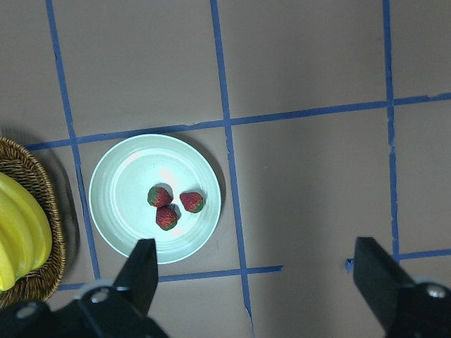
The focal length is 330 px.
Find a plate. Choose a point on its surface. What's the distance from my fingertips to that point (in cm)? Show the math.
Where the fingertips would meet: pixel (254, 247), depth: about 15.9 cm
Plate: pixel (144, 161), depth: about 49.7 cm
Forward = object depth - fingertip depth = 49.7 - 15.9 = 33.8 cm
Right of the fingertips: about -14.2 cm
Down from the fingertips: about -4.8 cm
Straight-line distance = sqrt(forward^2 + right^2 + down^2) = sqrt(33.8^2 + (-14.2)^2 + (-4.8)^2) = 37.0 cm
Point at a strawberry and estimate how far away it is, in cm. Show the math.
Pixel: (193, 202)
Opposite edges: (182, 202), (204, 202)
Apparent size = 204 - 182 = 22 px
Physical size: about 3.2 cm
Distance from the camera = focal length * physical size / apparent size = 330 * 3.2 / 22 = 48.0 cm
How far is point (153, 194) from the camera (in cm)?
48.5
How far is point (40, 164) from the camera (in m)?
0.476
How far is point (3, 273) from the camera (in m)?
0.428
